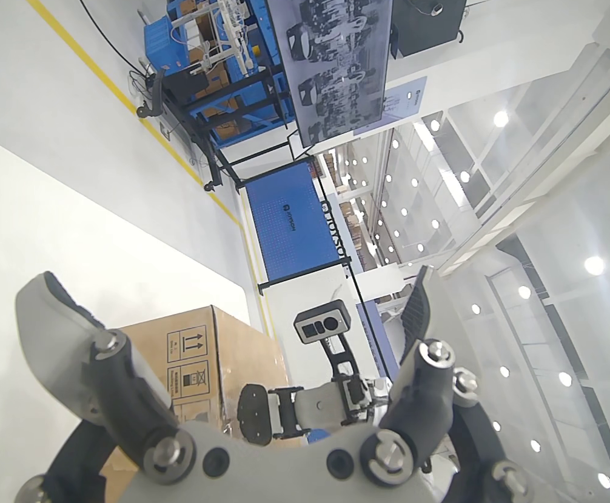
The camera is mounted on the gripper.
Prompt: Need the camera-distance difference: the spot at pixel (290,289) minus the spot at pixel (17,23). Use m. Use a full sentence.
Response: Along the optical axis, the spot at pixel (290,289) lies beyond the spot at pixel (17,23) by 2.34 m.

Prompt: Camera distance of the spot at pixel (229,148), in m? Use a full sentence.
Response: From the lens, the spot at pixel (229,148) is about 3.39 m away.

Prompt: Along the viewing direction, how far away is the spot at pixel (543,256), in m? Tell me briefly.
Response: The spot at pixel (543,256) sits 4.88 m from the camera.

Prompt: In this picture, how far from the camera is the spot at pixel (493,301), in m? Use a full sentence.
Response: In camera coordinates, the spot at pixel (493,301) has a depth of 5.50 m.

